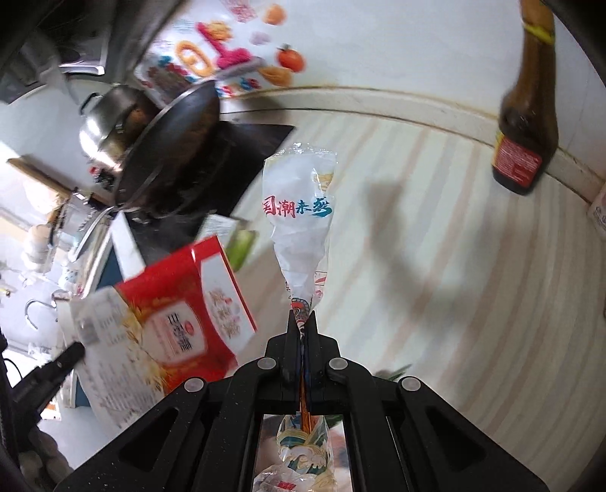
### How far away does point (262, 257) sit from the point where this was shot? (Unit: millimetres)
Approx. 308 millimetres

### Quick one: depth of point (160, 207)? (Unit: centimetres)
Approx. 36.6 centimetres

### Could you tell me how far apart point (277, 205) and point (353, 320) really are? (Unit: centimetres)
Approx. 16.2 centimetres

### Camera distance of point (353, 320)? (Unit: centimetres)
Approx. 22.9 centimetres

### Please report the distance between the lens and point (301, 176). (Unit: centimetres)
Approx. 10.7 centimetres

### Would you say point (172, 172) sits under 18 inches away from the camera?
Yes

